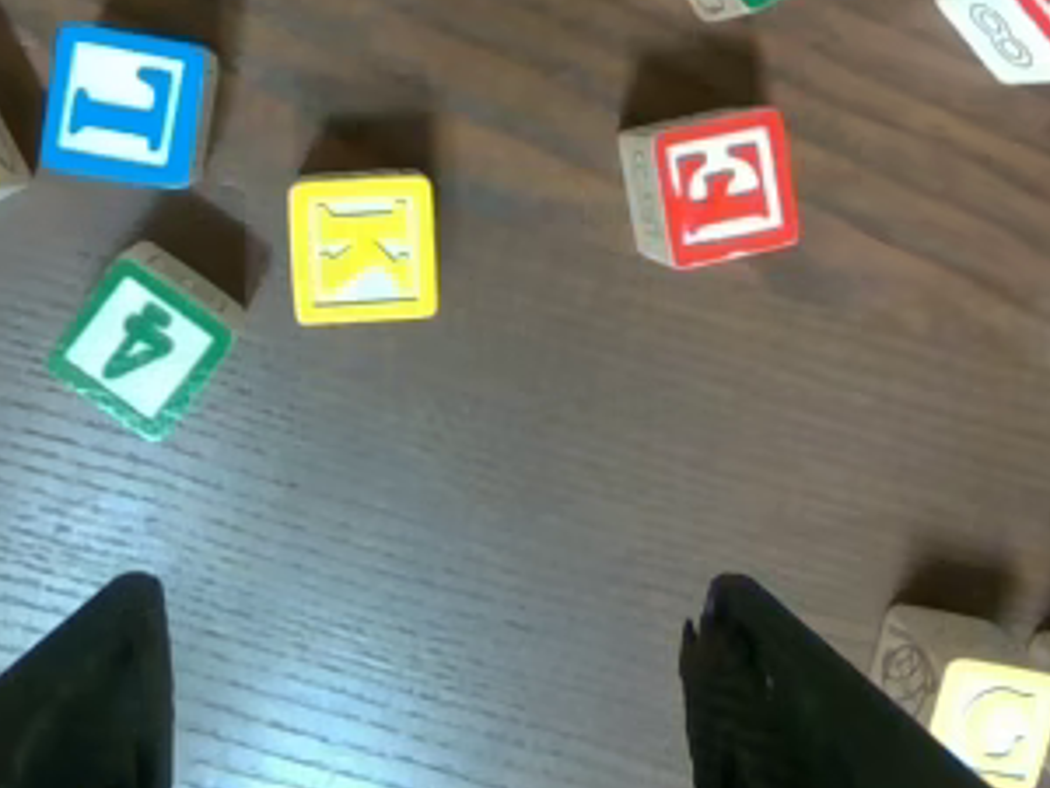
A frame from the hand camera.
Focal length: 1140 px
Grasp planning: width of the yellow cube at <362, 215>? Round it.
about 3 cm
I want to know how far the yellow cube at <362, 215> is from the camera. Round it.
about 24 cm
